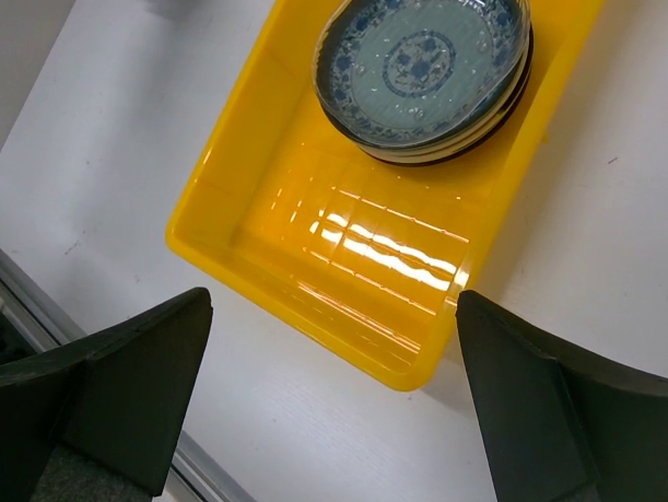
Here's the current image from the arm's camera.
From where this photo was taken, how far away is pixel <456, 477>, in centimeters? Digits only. 27.9
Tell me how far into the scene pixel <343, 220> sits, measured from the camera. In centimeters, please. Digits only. 35.4
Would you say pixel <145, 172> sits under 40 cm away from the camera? No.
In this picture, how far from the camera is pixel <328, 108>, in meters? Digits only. 0.318
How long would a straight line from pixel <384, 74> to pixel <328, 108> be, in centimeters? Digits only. 5.0
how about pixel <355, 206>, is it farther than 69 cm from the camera No.
